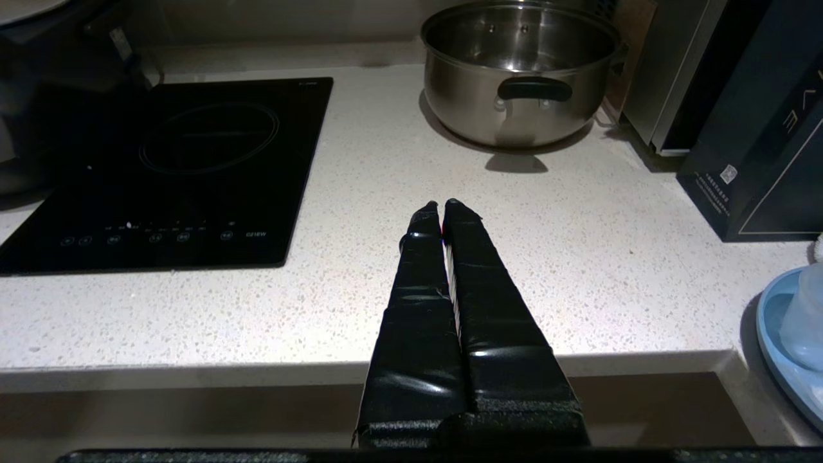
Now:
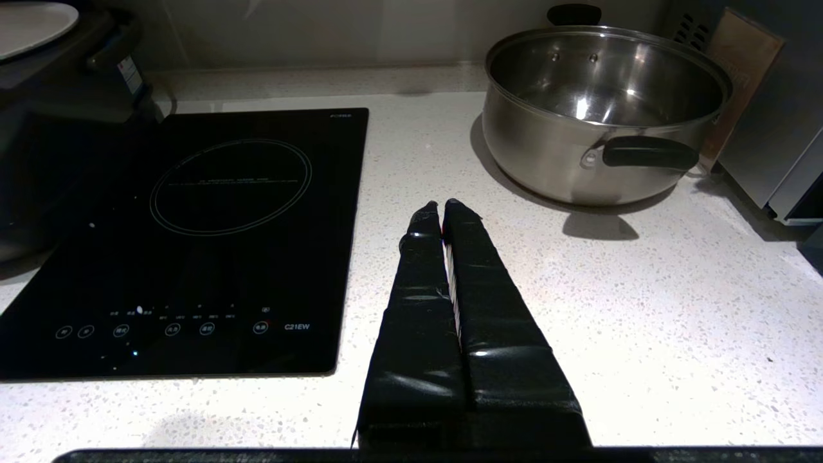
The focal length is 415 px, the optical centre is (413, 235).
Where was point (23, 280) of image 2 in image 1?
[29, 208]
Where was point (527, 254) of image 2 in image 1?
[452, 183]
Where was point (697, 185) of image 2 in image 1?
[606, 133]
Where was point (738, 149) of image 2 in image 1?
[634, 99]
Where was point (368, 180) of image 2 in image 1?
[326, 132]
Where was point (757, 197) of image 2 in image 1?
[645, 137]
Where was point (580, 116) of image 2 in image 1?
hidden
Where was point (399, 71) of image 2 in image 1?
[361, 45]
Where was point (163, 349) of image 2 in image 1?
[147, 251]
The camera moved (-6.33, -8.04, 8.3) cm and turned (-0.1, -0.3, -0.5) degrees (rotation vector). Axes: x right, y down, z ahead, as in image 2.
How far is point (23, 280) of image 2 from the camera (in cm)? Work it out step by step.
In image 1: (29, 208)
Lens distortion: small
Without the rotation = (29, 208) rotated by (0.1, 0.3, 0.5) degrees = (33, 204)
Parallax in y = 204 − 280 = -76 px
Pixels from centre = 204 − 235 = -31 px
Depth = (focal length × move down − pixels from centre × move ahead) ÷ parallax = (415 × (-8.04) − (-31) × 8.3) ÷ (-76) = (-3336.6 − (-257.3)) ÷ (-76) = -3079.3 ÷ (-76) = 40.5 cm
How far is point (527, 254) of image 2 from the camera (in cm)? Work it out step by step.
In image 1: (452, 183)
Lens distortion: small
Without the rotation = (452, 183) rotated by (0.1, 0.3, 0.5) degrees = (455, 183)
Parallax in x = 455 − 527 = -72 px
Pixels from centre = 455 − 413 = 42 px
Depth = (focal length × move right − pixels from centre × move ahead) ÷ parallax = (415 × (-6.33) − 42 × 8.3) ÷ (-72) = (-2626.95 − 348.6) ÷ (-72) = -2975.55 ÷ (-72) = 41.3 cm
